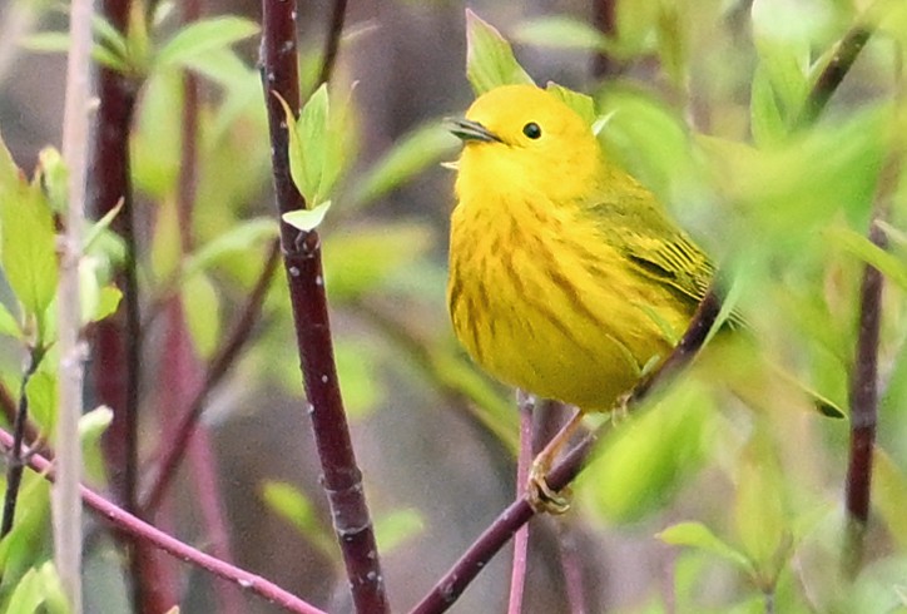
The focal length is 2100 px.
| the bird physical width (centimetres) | 4.7 |
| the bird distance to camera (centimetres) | 40.6 |
